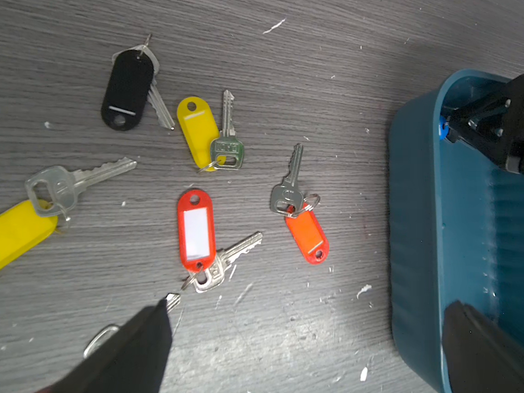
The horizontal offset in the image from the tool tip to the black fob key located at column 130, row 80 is 10.5 centimeters left.
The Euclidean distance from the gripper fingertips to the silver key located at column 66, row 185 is 15.7 centimeters.
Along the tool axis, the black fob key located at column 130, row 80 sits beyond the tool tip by 12.6 centimeters.
